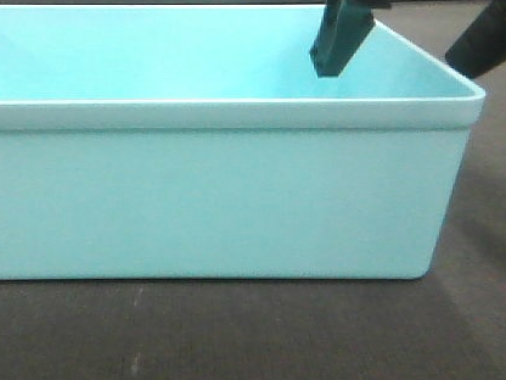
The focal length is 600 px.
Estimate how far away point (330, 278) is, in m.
0.31
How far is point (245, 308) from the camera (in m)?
0.29
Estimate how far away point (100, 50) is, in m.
0.49
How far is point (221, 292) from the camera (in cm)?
30.7
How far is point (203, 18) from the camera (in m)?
0.48
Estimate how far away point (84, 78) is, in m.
0.50
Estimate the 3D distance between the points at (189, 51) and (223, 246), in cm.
23.5
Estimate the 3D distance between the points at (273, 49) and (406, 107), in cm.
23.7
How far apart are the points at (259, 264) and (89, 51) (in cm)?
26.3
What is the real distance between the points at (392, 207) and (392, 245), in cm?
2.2
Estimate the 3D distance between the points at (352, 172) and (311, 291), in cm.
6.7
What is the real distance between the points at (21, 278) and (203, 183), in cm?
10.7
